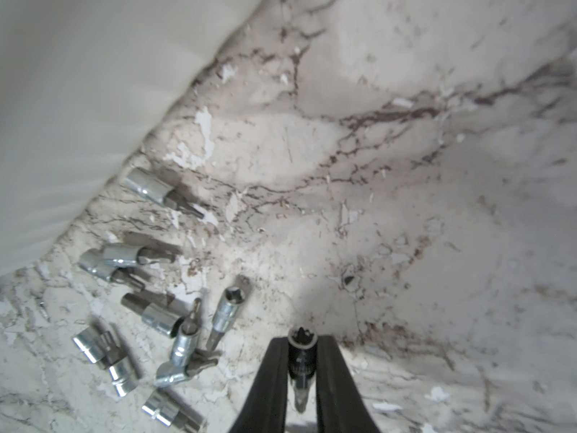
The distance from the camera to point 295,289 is 0.10 m.
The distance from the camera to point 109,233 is 0.13 m.
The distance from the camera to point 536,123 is 0.07 m.
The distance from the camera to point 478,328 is 0.09 m.
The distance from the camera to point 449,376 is 0.09 m.
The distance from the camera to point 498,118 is 0.07 m.
